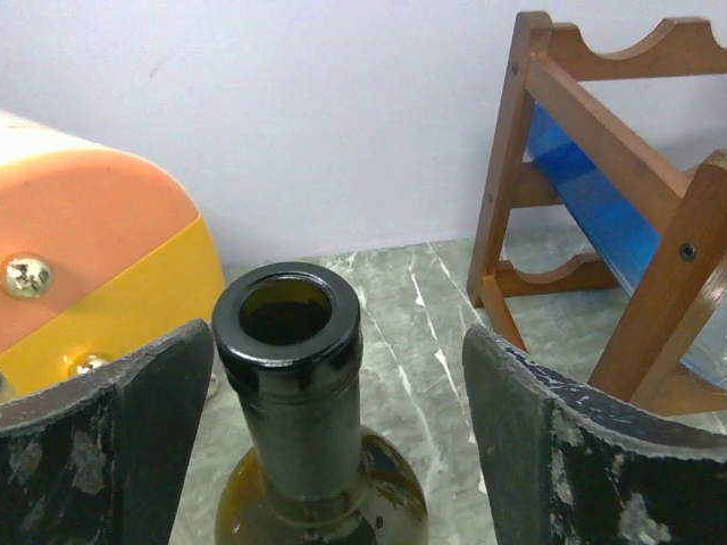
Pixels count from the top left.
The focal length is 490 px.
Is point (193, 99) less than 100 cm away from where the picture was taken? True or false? True
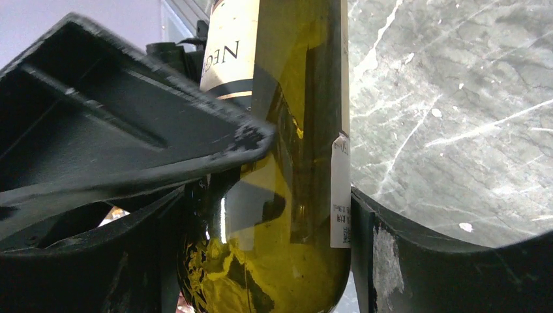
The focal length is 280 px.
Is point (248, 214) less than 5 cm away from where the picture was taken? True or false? False
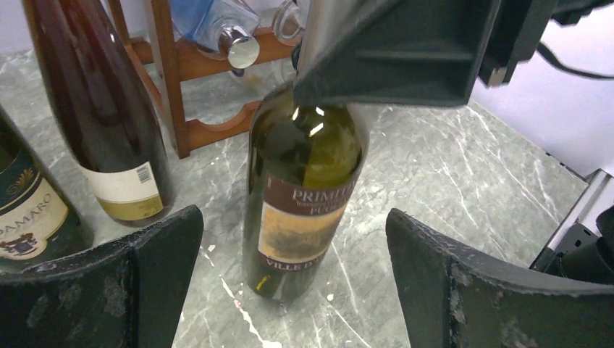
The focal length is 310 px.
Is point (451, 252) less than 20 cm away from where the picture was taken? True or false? True
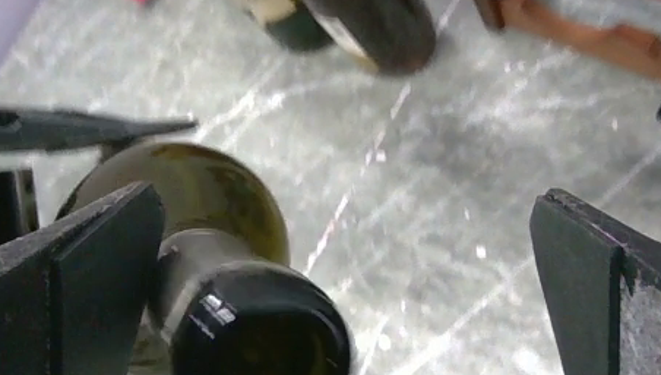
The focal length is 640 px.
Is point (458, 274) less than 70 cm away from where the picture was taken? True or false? True
